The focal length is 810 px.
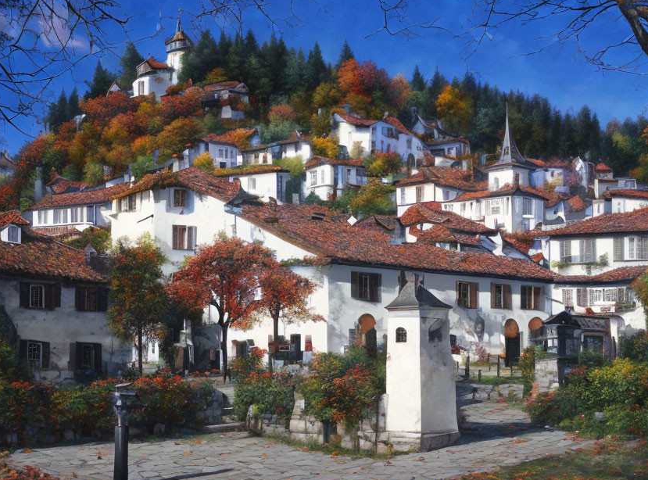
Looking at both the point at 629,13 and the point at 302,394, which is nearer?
the point at 629,13

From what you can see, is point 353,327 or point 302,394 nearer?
point 302,394

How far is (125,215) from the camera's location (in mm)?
45121

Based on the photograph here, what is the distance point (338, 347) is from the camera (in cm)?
3409

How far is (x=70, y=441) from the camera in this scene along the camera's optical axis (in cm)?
1974

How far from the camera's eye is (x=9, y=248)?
101 ft

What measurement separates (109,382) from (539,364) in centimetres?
1158

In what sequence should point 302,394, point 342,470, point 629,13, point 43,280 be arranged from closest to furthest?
point 629,13, point 342,470, point 302,394, point 43,280

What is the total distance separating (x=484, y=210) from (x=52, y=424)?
57385mm

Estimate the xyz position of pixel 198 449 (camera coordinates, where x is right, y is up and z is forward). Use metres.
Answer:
(-2.92, -4.88, 18.99)

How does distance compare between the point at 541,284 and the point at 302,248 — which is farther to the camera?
the point at 541,284

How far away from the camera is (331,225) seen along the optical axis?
134ft

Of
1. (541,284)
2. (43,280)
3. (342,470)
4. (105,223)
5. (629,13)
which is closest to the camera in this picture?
(629,13)

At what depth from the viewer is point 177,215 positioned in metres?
42.6

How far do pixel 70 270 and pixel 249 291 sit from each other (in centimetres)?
718

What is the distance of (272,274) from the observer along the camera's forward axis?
111ft

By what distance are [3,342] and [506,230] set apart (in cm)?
5193

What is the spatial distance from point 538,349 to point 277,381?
10516 millimetres

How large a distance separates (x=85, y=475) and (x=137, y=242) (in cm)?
2697

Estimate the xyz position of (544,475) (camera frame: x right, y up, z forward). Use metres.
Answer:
(3.81, -4.07, 14.08)

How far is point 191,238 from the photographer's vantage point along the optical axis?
1671 inches

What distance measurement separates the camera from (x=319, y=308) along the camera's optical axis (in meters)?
34.3

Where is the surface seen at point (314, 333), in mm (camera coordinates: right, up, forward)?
(-393, -3912, 34120)
